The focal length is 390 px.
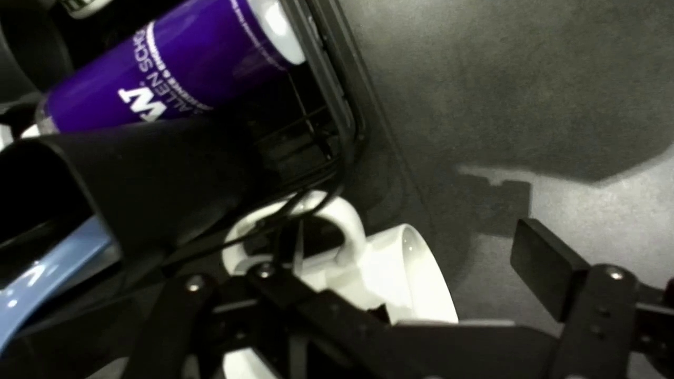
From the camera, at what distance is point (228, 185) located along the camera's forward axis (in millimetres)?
179

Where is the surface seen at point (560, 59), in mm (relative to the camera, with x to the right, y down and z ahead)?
(117, -68, 203)

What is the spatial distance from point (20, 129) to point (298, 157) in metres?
0.18

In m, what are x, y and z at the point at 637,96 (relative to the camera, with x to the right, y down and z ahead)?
(0.150, -0.047, 0.194)

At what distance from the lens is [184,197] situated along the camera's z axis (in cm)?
14.9

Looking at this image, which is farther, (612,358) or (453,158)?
(453,158)

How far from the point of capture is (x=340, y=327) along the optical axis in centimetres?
8.4

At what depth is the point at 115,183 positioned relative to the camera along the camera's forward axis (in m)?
0.12

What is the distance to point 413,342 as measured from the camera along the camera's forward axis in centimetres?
7.9

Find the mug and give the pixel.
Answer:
[384,269]

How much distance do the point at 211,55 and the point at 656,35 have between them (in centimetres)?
21.1

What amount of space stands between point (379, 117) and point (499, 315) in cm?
13.9

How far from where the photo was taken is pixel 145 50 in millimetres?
172

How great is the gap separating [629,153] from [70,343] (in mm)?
466

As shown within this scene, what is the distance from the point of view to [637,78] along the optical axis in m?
0.19

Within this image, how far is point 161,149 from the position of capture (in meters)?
0.15

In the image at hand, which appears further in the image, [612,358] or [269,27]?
[269,27]

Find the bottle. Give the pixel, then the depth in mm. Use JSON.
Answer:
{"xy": [178, 68], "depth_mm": 170}

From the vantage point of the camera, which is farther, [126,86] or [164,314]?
[126,86]
